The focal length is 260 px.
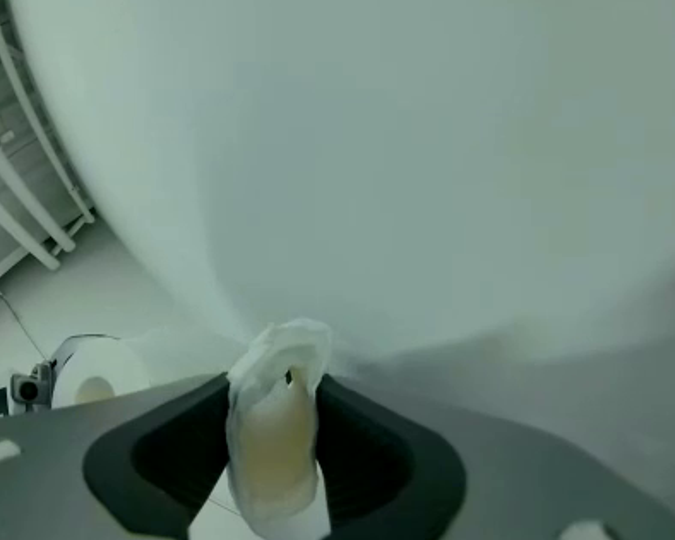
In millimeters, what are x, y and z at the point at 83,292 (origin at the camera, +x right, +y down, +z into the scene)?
(-1565, 174, 1154)

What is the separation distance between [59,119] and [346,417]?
4.297 ft

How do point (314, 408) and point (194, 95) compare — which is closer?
point (314, 408)

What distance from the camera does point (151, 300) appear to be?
4.361ft

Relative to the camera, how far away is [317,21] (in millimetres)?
79

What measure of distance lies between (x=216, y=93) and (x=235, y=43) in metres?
0.040

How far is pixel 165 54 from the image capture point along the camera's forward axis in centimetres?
12.5

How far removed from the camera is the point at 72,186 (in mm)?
929

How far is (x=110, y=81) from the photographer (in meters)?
0.185

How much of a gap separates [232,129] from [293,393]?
16.1cm

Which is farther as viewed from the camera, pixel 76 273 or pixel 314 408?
pixel 76 273

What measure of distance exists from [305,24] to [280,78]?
3.0 cm

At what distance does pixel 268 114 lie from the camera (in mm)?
126

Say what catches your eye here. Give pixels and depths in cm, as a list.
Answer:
- flattened paper tube (276,443): 9.5 cm

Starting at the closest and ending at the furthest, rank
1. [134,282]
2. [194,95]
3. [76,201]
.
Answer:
[194,95], [76,201], [134,282]

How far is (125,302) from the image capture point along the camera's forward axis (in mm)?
1258

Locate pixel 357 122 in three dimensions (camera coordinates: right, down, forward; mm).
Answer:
(11, -65, 107)

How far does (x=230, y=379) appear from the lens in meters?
0.095
